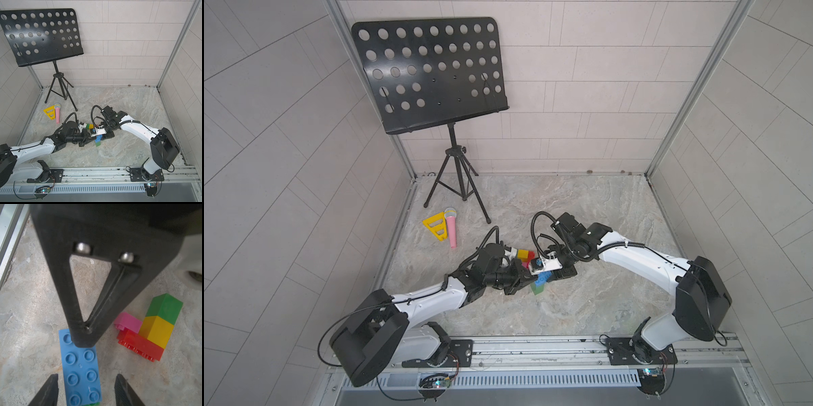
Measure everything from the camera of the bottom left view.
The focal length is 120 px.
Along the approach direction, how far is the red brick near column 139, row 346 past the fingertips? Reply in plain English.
Along the gripper's pointing direction, the red brick near column 139, row 346 lies ahead of the fingertips by 8 cm.
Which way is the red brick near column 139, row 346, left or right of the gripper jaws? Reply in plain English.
To bring the tool in line with the red brick near column 139, row 346, nudge it right.
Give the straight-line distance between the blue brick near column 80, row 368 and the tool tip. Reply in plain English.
From the fingertips, the distance to the blue brick near column 80, row 368 comes to 1 cm.
